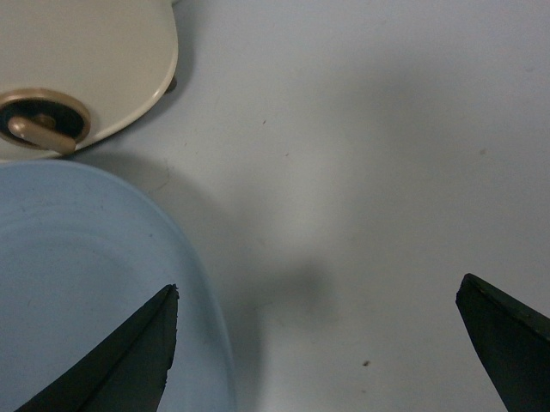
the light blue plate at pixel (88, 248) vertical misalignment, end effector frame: Down 41mm.
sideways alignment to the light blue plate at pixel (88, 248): Left 110mm.
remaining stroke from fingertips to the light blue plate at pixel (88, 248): 74mm.
